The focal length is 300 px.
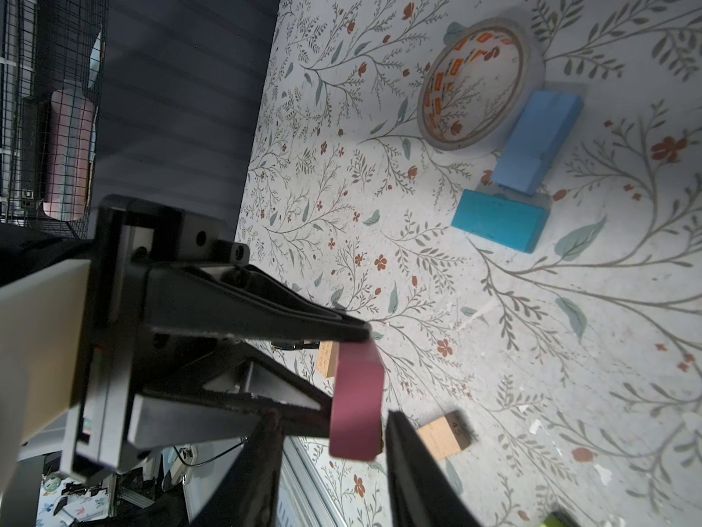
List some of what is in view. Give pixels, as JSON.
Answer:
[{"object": "pink domino-shaped building block", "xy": [358, 401]}]

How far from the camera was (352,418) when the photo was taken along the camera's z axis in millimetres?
89

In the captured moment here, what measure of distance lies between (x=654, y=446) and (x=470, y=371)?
102mm

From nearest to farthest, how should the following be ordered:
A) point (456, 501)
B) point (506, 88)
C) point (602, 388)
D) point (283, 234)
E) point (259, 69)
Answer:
1. point (456, 501)
2. point (602, 388)
3. point (506, 88)
4. point (283, 234)
5. point (259, 69)

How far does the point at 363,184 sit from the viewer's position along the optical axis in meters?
0.356

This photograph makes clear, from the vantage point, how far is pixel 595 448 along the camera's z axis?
0.185 m

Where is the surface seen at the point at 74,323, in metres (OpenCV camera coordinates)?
(-0.090, 0.018, 0.092)

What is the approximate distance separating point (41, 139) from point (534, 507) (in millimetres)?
756

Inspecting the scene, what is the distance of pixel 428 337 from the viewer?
27.6 cm

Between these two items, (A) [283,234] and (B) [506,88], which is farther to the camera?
(A) [283,234]

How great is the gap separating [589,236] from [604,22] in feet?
0.418

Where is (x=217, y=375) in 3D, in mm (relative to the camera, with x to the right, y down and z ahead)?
(-55, 43, 119)

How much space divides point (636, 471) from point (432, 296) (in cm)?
15.4

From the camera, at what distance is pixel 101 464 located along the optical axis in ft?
0.311

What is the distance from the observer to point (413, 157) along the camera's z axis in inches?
11.85

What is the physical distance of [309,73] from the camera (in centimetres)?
47.3

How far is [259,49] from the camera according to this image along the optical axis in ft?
2.010

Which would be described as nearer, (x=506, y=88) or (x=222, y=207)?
(x=506, y=88)
